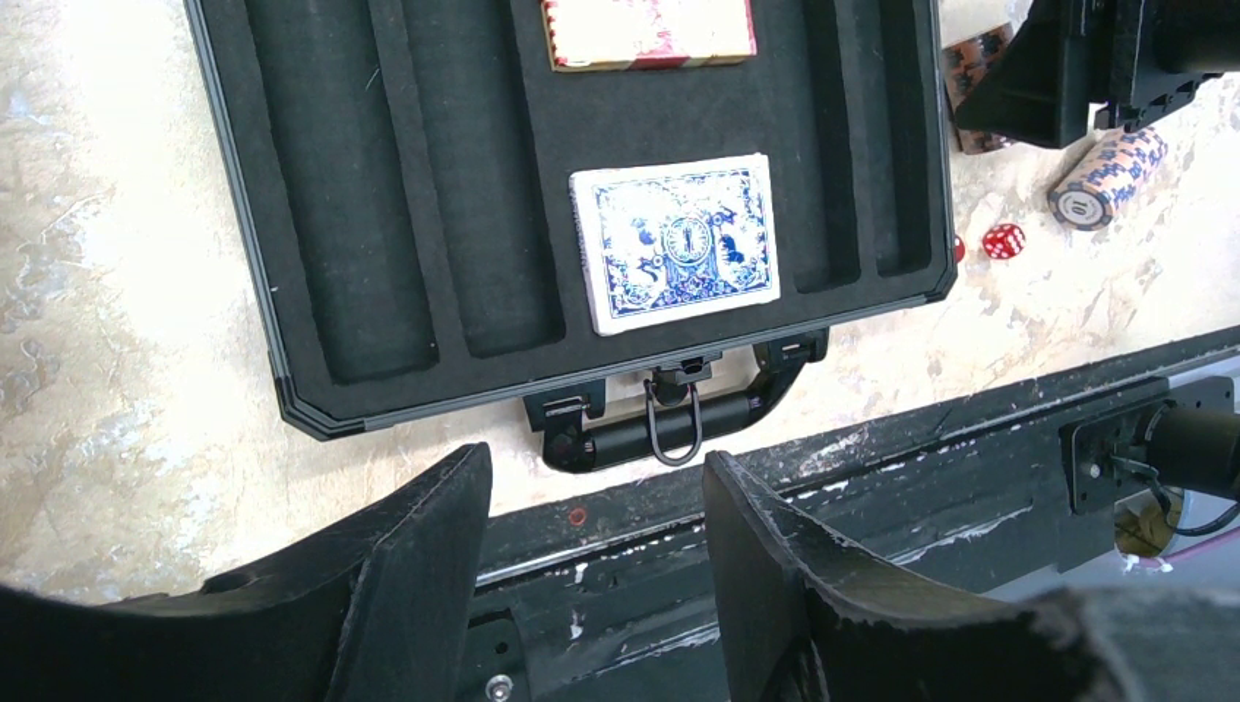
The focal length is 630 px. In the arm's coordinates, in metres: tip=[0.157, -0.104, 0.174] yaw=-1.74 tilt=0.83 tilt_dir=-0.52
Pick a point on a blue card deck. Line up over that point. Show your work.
Blue card deck: pixel (673, 220)
Spot straight below the gripper: (506, 394)
Error right in the picture ≈ 0.070 m
Error up in the picture ≈ 0.073 m
Picture right, in the arm's axes = (cos(yaw), sin(yaw)) = (cos(-1.74), sin(-1.74)) = (-0.168, -0.986)
Picture up, in the arm's axes = (-sin(yaw), cos(yaw)) = (0.986, -0.168)
Move = error right · picture right + error up · picture up = 0.070 · (-0.168, -0.986) + 0.073 · (0.986, -0.168) = (0.060, -0.081) m
Goal = tip + move = (0.157, -0.104) + (0.060, -0.081) = (0.217, -0.185) m
Distance to move = √(0.060² + (-0.081)²) = 0.101 m
Lined up before the move (within 0.02 m)? 0.101 ≥ 0.02, so no
